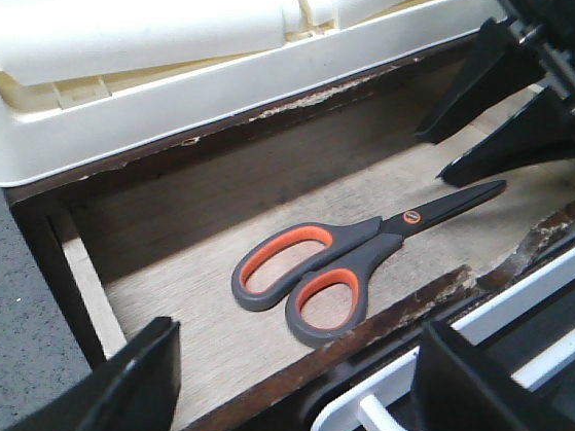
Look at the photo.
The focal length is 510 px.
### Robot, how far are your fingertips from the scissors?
About 7.0 in.

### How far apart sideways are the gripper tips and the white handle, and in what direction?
Right 1.2 in.

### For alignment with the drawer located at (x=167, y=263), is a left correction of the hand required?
Yes.

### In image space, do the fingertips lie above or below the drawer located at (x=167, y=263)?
Below.

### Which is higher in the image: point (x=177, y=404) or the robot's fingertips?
The robot's fingertips.

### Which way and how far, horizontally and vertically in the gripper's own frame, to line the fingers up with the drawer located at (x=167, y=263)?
Left 3.1 in, then down 2.7 in.

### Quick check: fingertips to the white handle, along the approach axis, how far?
About 2.0 in.

